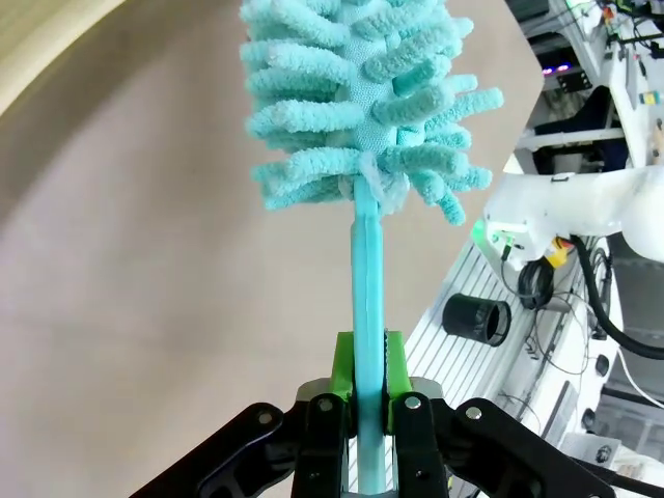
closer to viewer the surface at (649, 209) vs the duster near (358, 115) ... The duster near (358, 115)
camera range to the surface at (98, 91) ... 23.1 centimetres
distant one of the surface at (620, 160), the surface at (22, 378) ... The surface at (620, 160)
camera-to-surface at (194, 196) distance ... 28.3 centimetres
